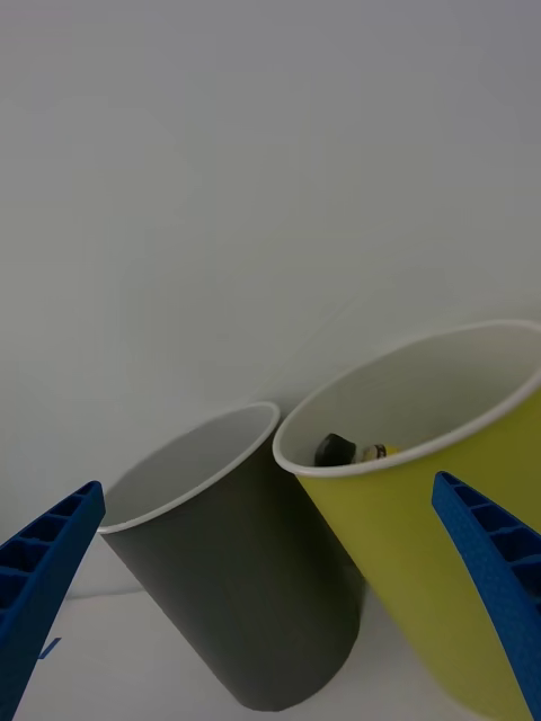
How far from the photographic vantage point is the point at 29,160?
1.672ft

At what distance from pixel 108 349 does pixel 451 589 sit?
451 millimetres

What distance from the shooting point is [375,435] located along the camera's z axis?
395 millimetres

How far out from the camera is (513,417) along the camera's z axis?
9.02 inches

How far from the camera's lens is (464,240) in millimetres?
354

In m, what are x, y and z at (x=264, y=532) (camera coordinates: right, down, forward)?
(-0.004, 0.141, 0.363)

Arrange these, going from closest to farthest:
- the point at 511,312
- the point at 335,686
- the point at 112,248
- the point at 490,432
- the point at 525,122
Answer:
the point at 490,432 → the point at 525,122 → the point at 511,312 → the point at 335,686 → the point at 112,248

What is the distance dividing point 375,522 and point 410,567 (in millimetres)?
41

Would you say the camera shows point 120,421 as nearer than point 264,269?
No

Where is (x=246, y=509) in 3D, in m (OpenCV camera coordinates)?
(-0.018, 0.118, 0.352)

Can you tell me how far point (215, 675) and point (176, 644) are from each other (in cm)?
13.5

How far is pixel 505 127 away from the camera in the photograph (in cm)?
31.8

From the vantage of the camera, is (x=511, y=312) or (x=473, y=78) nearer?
(x=473, y=78)

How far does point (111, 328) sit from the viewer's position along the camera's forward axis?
0.54 m

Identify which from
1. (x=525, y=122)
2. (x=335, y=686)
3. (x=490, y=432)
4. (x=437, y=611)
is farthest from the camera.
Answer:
(x=335, y=686)

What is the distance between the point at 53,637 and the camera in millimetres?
697

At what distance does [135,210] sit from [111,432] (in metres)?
0.30

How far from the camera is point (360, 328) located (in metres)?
0.41

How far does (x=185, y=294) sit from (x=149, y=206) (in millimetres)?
99

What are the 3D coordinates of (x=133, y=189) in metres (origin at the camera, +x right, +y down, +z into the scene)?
(-0.143, -0.182, 0.465)

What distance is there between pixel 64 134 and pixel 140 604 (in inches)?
25.26

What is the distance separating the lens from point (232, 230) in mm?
423

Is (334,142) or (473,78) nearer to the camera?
(473,78)
